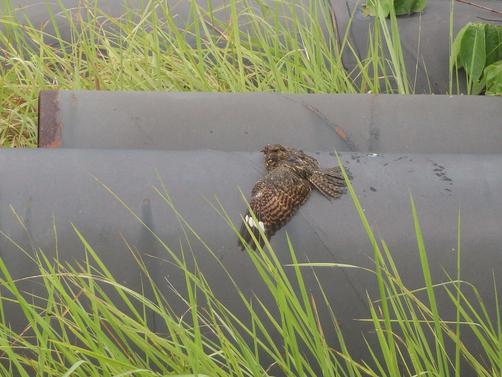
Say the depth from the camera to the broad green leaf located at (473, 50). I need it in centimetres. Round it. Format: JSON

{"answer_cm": 168}

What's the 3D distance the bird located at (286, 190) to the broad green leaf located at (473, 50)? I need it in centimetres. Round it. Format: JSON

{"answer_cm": 78}

